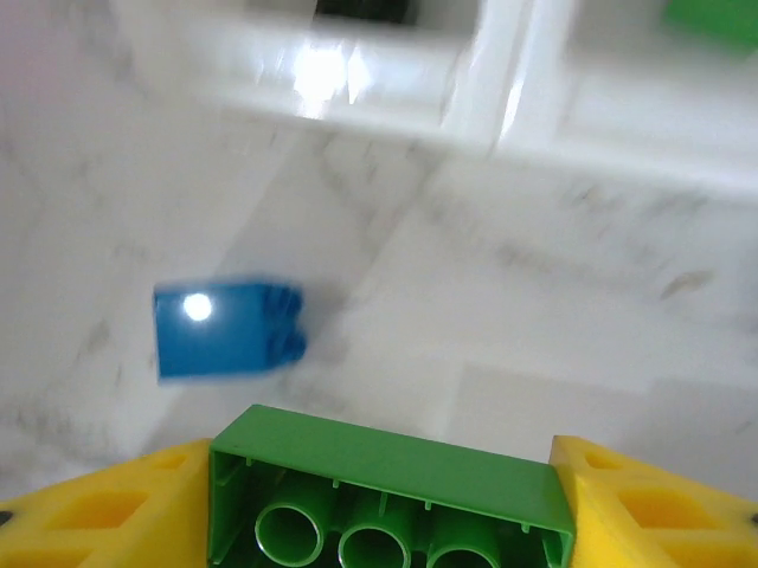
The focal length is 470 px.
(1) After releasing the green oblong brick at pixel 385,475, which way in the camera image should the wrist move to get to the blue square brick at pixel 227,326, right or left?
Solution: left
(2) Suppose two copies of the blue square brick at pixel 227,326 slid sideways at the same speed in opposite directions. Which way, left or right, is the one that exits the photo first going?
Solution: left
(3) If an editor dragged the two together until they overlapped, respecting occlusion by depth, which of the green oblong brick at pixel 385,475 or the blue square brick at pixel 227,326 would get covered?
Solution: the blue square brick
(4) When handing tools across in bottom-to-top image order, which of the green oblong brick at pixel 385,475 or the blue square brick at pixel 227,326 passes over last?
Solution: the blue square brick
